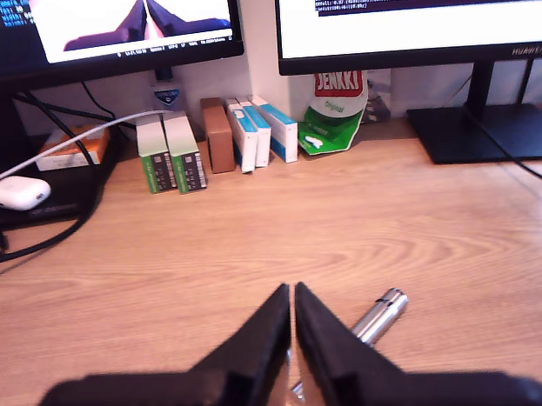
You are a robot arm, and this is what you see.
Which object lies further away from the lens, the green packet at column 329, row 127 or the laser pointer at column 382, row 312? the green packet
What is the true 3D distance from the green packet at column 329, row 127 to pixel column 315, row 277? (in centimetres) roughly 31.0 cm
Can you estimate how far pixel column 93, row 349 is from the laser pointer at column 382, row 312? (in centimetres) roughly 20.5 cm
